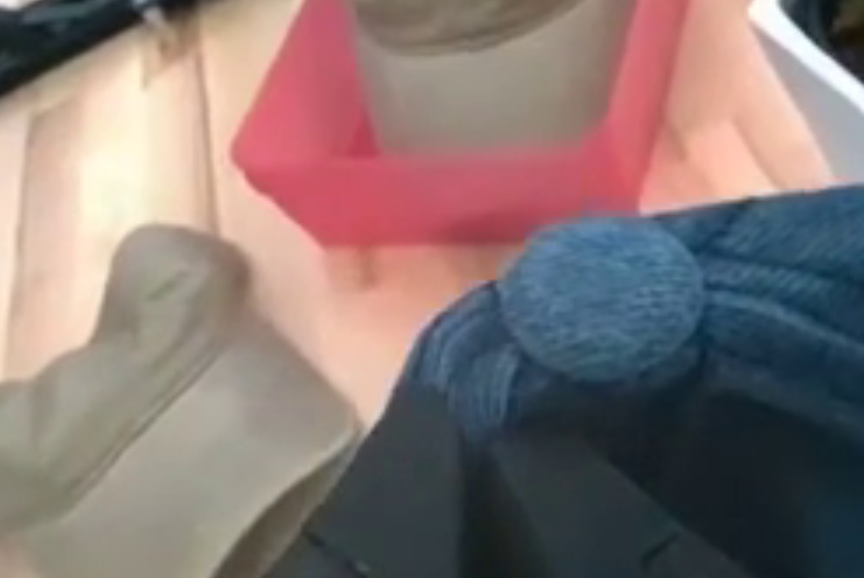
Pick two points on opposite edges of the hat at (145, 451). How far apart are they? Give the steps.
Actual size ≈ 14.7 cm
Opposite edges: (28, 562), (275, 329)
Size in pixels = √((275 − 28)² + (562 − 329)²) = 340 px
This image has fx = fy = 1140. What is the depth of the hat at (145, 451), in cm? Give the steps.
Depth = focal length × actual size / size in pixels = 1140 × 14.7 / 340 = 49.3 cm
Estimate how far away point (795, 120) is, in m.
0.492
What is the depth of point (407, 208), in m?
0.515
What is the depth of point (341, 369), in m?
0.517
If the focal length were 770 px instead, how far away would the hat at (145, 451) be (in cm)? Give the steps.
Depth = focal length × actual size / size in pixels = 770 × 14.7 / 340 = 33.3 cm
